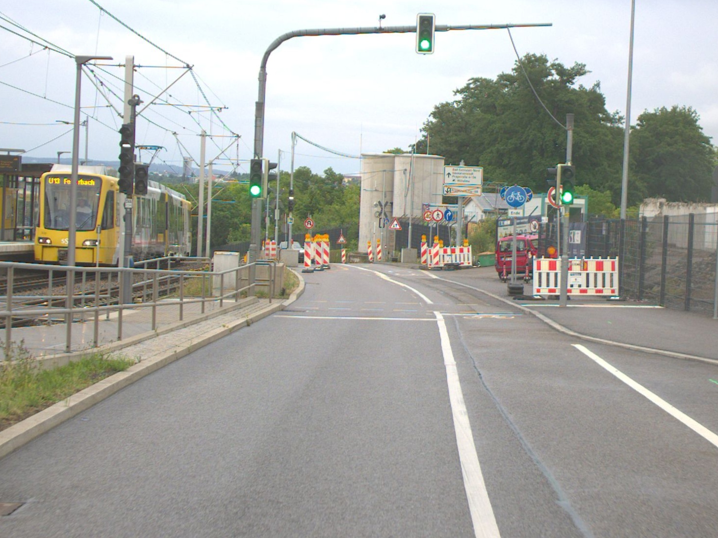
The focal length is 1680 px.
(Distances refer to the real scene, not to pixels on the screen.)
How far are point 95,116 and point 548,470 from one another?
18753 millimetres

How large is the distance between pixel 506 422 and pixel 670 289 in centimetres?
2645

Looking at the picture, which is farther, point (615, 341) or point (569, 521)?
point (615, 341)

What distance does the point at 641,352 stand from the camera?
22.4 m

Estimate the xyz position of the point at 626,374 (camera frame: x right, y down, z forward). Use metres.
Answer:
(2.99, 1.17, 18.78)

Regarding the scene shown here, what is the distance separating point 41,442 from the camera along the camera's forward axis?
1203 centimetres

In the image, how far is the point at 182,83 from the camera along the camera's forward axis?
56201 mm

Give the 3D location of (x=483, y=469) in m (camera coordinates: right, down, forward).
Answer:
(0.81, 1.29, 10.95)

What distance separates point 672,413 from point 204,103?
141ft

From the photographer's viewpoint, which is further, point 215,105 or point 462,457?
point 215,105

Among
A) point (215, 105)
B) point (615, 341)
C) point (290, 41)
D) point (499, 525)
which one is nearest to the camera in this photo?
point (499, 525)

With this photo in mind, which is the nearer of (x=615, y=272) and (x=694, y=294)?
(x=694, y=294)

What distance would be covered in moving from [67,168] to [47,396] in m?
53.7

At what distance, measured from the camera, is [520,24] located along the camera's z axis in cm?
4154

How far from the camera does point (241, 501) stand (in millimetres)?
9614

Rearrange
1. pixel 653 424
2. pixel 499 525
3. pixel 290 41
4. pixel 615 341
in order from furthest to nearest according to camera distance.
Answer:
pixel 290 41 → pixel 615 341 → pixel 653 424 → pixel 499 525

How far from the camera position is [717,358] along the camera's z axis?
2060 cm

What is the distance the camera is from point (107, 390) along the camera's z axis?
49.3 feet

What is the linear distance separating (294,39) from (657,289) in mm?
10723

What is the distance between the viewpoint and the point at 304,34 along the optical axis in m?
41.3

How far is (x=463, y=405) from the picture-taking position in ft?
49.1

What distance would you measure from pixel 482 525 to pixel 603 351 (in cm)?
1396

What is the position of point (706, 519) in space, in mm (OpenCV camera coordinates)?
(1890, 1351, 9123)
